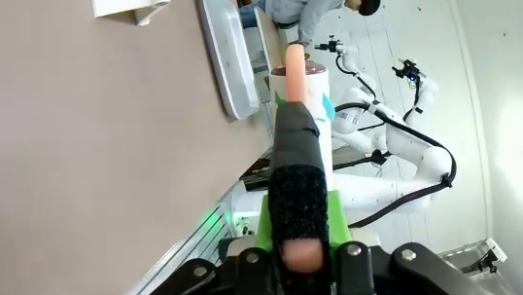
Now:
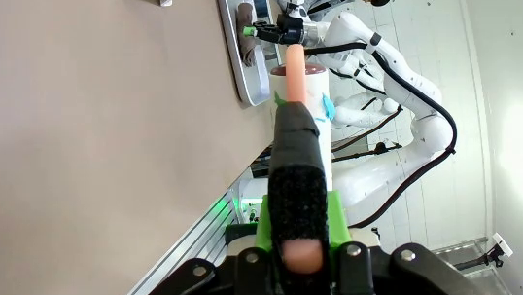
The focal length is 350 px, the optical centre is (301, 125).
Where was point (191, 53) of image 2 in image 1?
[172, 70]
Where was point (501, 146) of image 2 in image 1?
[498, 148]
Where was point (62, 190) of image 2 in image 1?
[39, 212]
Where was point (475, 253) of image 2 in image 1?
[478, 255]
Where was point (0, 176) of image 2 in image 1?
out of view
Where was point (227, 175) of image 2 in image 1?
[213, 191]
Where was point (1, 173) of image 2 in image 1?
out of view
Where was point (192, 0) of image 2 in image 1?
[172, 17]
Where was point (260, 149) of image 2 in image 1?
[251, 161]
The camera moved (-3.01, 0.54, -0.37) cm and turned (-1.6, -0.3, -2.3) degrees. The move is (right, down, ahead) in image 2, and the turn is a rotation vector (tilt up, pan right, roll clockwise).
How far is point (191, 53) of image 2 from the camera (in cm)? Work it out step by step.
In image 1: (172, 70)
Lens distortion: too large to triangulate
Depth by eye: about 63.6 cm
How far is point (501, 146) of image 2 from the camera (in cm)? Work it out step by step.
In image 1: (498, 148)
Lens distortion: too large to triangulate
Depth by eye: about 337.9 cm
